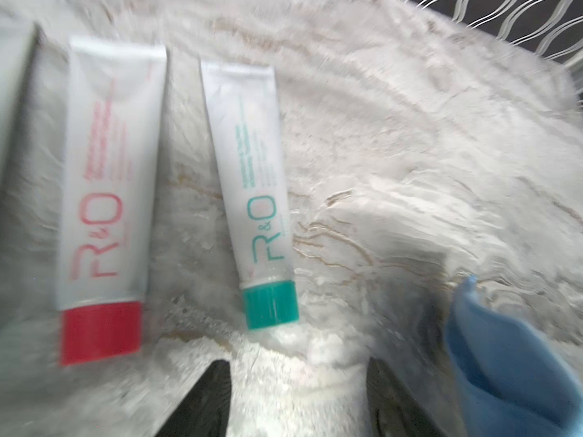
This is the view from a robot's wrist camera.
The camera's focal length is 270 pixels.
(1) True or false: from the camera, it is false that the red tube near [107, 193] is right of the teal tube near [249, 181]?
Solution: true
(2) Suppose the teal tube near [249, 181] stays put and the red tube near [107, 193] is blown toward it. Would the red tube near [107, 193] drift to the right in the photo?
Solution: yes
